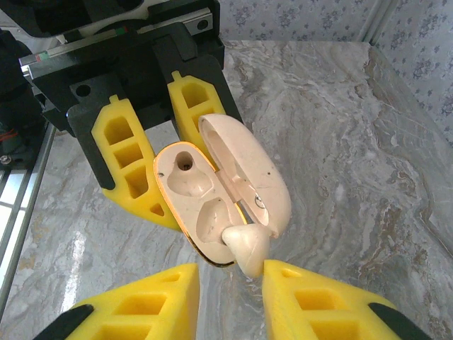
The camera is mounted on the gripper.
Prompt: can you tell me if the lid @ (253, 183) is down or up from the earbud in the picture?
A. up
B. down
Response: A

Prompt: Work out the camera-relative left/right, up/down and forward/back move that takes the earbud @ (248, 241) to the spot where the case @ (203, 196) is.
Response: 0.017m left, 0.013m up and 0.017m forward

